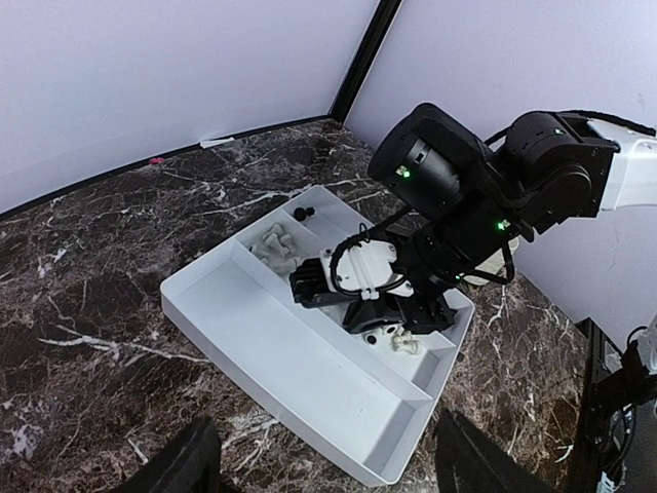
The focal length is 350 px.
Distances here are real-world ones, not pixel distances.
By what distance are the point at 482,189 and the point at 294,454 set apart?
0.848 ft

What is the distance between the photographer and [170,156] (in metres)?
0.478

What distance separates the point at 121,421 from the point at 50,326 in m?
0.112

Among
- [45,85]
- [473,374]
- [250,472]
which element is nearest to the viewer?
[250,472]

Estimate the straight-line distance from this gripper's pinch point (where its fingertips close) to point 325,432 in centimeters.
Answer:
22.2

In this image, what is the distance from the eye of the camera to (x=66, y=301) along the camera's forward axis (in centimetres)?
27.4

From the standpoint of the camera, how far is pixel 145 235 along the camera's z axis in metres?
0.359

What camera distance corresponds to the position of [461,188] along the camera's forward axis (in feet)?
0.763

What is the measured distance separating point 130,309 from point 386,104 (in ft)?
2.121

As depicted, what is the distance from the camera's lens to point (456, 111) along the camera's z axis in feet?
2.063

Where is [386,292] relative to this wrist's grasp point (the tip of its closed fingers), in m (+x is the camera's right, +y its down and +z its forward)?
(0.051, -0.019, 0.183)

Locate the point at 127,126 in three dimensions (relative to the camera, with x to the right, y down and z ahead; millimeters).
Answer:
(-256, -161, 404)

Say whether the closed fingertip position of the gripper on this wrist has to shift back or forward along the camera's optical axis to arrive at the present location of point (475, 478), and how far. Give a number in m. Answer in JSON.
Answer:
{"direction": "back", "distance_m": 0.035}

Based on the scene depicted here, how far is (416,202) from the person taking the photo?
0.806 ft

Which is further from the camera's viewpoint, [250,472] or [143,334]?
[143,334]

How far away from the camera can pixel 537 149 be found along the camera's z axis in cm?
19.7

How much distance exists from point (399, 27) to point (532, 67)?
0.928 ft

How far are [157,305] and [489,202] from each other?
303 mm

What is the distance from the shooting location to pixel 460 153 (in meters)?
0.221

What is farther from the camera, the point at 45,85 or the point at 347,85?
the point at 347,85

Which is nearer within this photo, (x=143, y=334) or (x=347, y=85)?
(x=143, y=334)

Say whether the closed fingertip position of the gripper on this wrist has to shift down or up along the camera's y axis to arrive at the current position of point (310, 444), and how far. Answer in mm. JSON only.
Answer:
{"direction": "down", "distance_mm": 115}

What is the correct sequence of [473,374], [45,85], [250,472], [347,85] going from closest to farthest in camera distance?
[250,472]
[45,85]
[473,374]
[347,85]

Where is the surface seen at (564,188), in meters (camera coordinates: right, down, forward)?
(0.157, -0.038, 0.187)

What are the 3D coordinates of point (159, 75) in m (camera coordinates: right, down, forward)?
(-0.207, -0.223, 0.387)

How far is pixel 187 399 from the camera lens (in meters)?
0.266

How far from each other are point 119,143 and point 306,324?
0.343 m
